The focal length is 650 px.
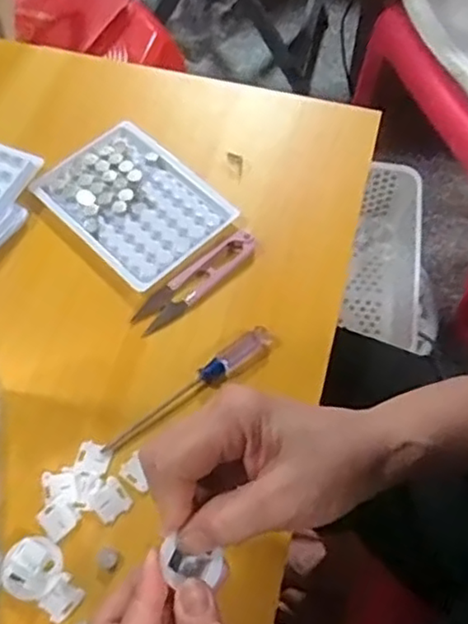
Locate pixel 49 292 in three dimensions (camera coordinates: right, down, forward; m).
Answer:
(-0.128, -0.013, 0.453)

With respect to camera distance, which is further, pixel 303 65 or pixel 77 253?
pixel 303 65

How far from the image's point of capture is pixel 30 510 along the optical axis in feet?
1.260

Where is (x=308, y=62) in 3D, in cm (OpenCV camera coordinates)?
(14.7, -49.1, 128.7)

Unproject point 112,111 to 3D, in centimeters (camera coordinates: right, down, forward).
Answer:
(-10.0, -16.5, 53.8)

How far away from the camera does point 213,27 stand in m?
1.351

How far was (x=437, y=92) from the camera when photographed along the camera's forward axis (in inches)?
33.61

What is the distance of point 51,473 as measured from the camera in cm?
38.9

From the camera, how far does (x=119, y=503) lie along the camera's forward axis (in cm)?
38.2

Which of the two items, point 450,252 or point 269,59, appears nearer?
point 450,252

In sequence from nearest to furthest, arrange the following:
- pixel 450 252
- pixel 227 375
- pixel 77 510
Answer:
pixel 77 510 < pixel 227 375 < pixel 450 252

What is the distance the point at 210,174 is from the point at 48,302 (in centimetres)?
16.0

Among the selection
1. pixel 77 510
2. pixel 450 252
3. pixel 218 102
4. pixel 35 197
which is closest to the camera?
pixel 77 510

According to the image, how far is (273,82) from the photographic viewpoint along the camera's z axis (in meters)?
1.311

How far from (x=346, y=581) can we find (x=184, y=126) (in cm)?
52.9

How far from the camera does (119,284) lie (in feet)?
1.478

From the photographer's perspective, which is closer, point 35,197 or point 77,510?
point 77,510

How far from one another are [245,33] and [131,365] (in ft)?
3.642

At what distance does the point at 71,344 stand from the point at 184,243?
0.348 ft

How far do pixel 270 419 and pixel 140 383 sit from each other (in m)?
0.141

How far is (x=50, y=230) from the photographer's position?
471 mm

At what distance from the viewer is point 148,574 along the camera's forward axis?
0.307 metres

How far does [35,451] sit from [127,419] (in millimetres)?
58
